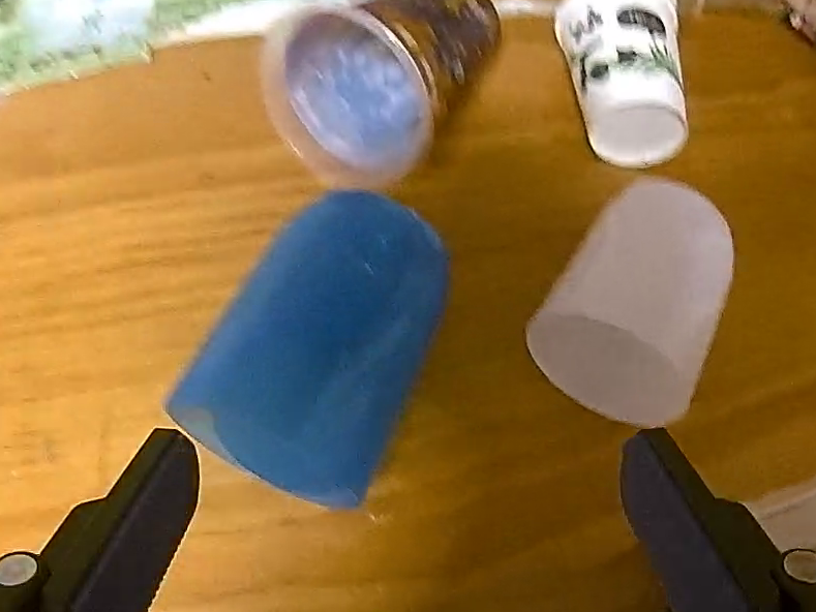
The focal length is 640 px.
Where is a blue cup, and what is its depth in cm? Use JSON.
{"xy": [295, 391], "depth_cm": 18.1}
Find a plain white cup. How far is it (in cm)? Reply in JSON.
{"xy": [622, 330], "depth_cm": 20.3}
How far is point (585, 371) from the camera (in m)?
0.231
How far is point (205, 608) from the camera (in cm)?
19.1
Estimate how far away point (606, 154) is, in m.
0.317
